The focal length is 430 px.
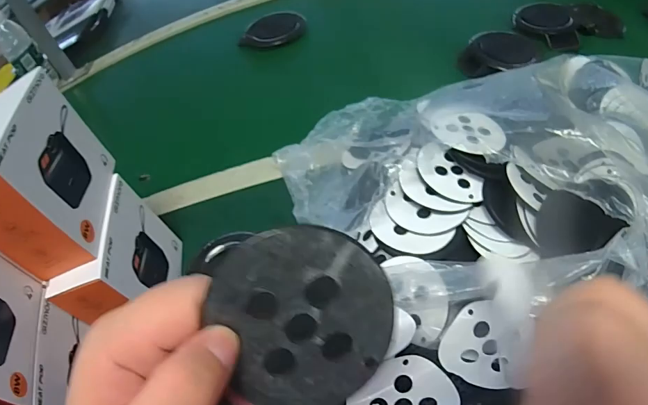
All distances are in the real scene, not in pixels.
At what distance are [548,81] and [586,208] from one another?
151 mm

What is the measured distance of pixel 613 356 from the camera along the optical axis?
0.364ft

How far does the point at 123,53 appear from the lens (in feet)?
2.433

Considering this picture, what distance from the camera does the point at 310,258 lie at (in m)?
0.127

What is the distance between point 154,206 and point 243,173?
11.3 cm

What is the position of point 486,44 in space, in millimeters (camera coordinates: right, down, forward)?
(193, -205, 485)

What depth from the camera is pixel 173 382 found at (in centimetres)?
10.3

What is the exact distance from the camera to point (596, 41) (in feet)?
1.531

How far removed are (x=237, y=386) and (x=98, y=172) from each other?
0.785ft

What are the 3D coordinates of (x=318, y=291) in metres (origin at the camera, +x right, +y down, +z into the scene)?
(-0.002, 0.027, 0.128)

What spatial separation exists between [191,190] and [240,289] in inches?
13.33

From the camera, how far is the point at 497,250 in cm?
27.0

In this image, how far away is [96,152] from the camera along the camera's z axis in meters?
0.303

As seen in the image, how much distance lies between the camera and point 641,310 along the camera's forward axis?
0.117 m

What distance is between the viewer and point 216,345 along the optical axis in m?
0.119

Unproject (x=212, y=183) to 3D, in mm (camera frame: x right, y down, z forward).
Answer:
(-116, -22, 435)
